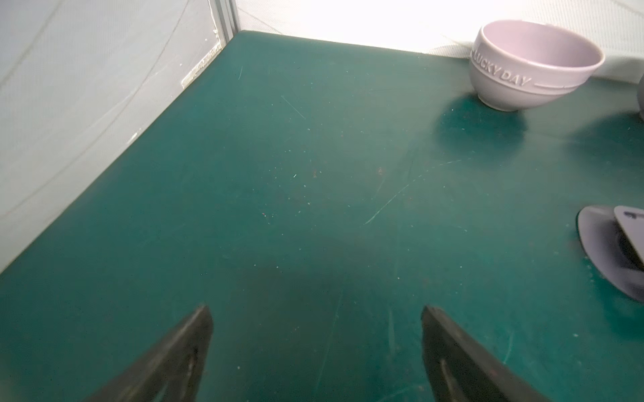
Q: If the end effector travels 11 cm straight along where it's pointed, does it stop short of the bowl at [528, 76]?
(1) No (2) Yes
A: 2
Q: Relative to the hand, does the bowl at [528, 76] fall on the left or right?
(1) right (2) left
A: 1
Q: From the gripper's perspective, how far above or below its aim is the bowl at [528, 76]?
(1) up 8 cm (2) down 8 cm
A: 1
